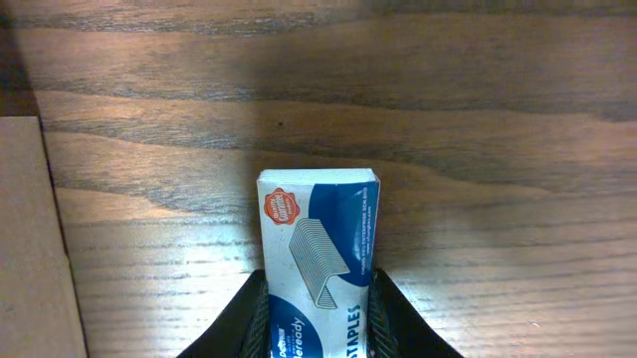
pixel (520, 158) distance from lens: 9.2 cm.
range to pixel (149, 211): 10.3 cm.
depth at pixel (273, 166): 9.7 cm.
